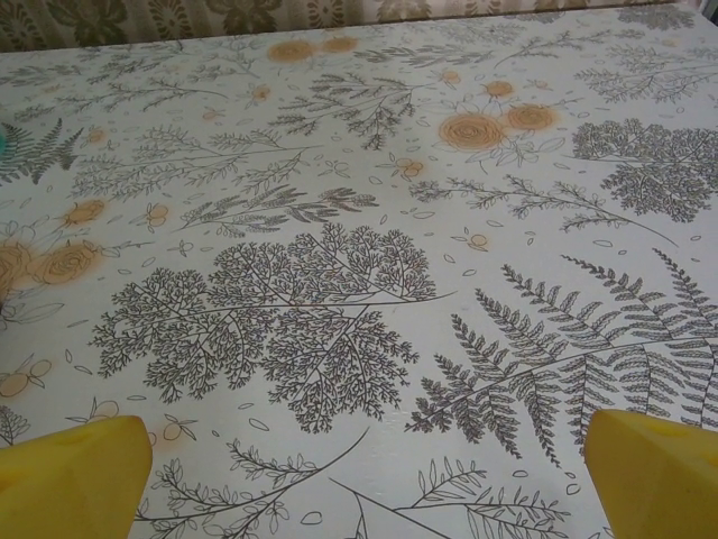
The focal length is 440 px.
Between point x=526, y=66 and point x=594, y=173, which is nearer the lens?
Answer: point x=594, y=173
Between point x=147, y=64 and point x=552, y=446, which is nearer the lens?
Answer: point x=552, y=446
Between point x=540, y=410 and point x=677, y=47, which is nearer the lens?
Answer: point x=540, y=410
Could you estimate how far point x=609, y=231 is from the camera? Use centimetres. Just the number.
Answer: 21.5
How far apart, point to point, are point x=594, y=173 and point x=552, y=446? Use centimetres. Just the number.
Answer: 15.9
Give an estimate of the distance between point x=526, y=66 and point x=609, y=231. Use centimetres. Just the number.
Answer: 17.0
